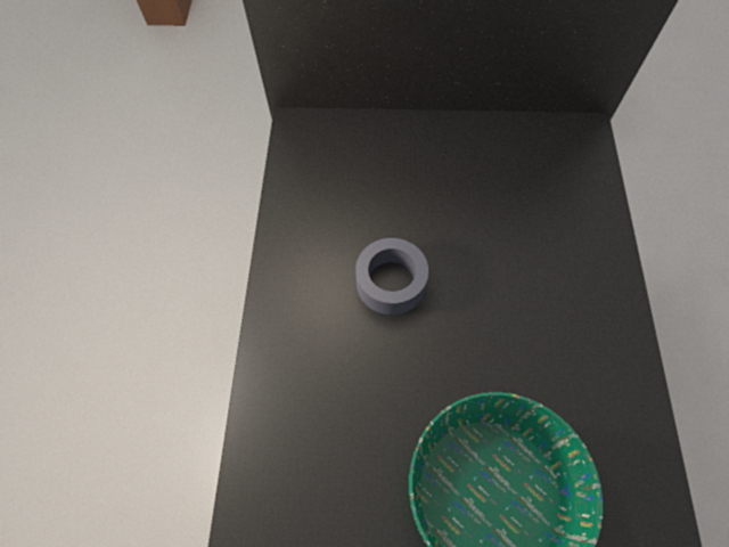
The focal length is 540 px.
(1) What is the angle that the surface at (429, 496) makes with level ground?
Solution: About 0°.
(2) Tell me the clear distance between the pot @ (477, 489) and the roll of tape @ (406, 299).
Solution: About 18 cm.
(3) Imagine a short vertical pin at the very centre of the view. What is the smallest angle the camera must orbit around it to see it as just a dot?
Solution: About 26°.
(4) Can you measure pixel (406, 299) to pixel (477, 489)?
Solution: About 29 cm.
